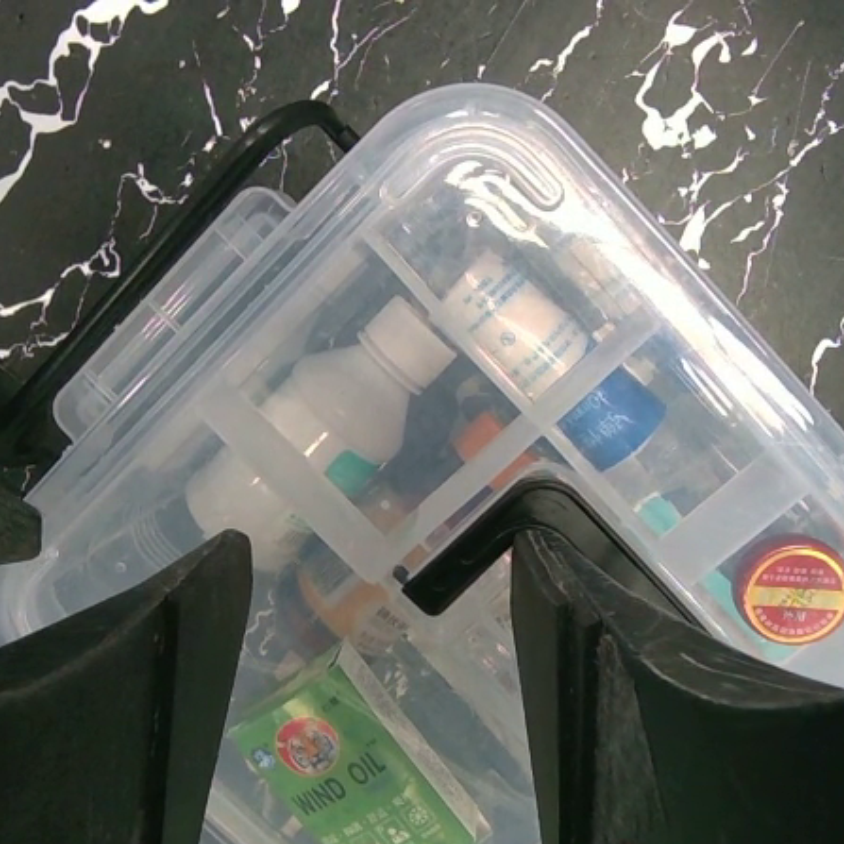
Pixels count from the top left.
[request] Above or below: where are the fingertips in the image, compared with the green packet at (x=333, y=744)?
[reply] The fingertips appear above the green packet at (x=333, y=744) in the image.
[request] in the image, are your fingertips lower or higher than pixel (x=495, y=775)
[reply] The fingertips are higher in the image.
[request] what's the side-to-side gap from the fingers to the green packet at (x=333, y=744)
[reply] The arm's lateral step to align the jaws with the green packet at (x=333, y=744) is 0.012 m left.
